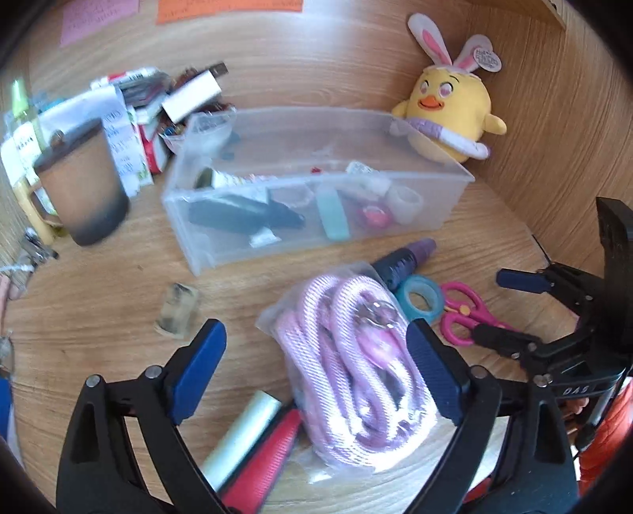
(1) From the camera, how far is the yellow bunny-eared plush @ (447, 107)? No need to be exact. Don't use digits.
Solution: Two hundred seventy millimetres.
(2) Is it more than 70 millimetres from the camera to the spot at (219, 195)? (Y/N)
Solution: Y.
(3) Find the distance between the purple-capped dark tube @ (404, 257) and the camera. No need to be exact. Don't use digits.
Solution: One hundred eighty-one millimetres.
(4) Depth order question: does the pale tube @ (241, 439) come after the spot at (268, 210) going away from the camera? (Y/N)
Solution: N.
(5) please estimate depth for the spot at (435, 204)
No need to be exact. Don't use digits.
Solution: Two hundred ten millimetres.
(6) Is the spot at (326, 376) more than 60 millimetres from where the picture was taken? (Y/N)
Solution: Y.
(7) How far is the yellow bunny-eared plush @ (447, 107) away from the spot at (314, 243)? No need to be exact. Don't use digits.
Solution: Two hundred ninety-two millimetres.
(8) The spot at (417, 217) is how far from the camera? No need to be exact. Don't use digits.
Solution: Two hundred nineteen millimetres.
